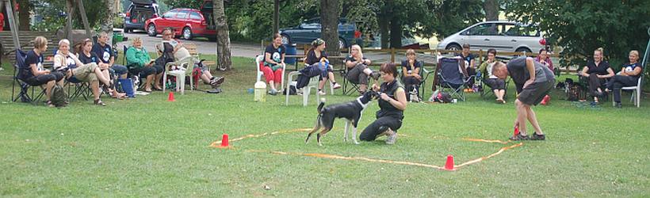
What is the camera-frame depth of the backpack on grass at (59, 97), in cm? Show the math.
Opposite edges: (57, 84), (57, 107)
Real span across the line of sight ≈ 33.3 cm
Apparent span = 107 - 84 = 23 px
Focal length ≈ 830 px
Depth = focal length · real span / apparent span = 830 · 33.3 / 23 = 1201.7 cm
